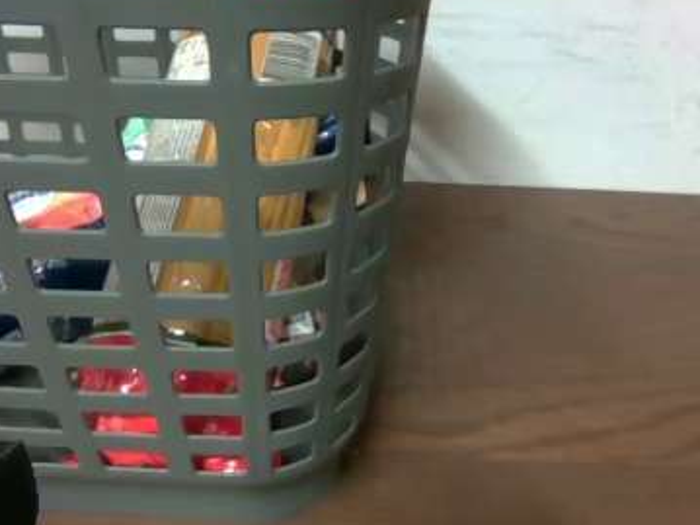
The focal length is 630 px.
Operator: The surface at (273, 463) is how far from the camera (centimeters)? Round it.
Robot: ~26 centimeters.
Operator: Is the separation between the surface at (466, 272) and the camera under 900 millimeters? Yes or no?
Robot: Yes.
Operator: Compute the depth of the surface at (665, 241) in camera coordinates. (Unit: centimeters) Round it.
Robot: ~53 centimeters.
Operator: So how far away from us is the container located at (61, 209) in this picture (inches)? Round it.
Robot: ~12 inches.
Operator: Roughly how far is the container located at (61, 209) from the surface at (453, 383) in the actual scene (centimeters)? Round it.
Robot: ~23 centimeters.
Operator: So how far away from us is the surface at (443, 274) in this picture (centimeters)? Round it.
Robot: ~48 centimeters.
